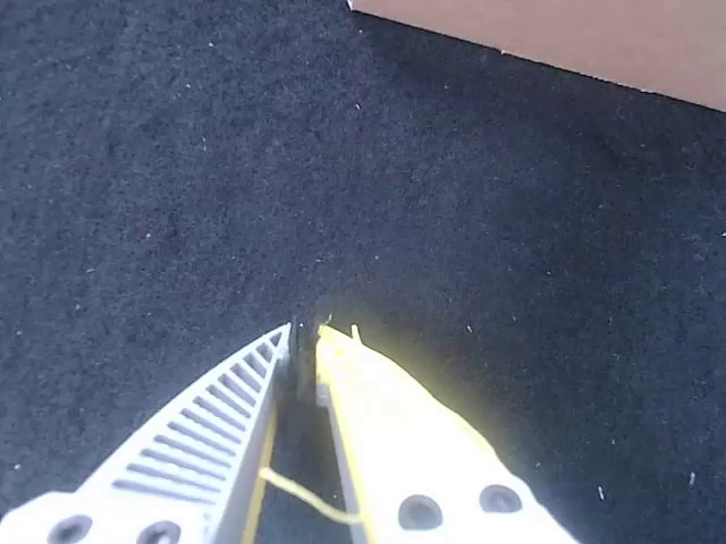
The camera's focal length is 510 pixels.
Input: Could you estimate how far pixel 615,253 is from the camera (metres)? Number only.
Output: 0.153
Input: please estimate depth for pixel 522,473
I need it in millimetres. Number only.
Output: 136
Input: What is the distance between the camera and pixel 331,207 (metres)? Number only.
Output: 0.150
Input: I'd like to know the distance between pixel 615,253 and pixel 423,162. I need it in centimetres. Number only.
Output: 6.3
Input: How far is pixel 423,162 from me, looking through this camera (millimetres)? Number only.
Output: 154
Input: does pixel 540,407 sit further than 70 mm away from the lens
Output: Yes.
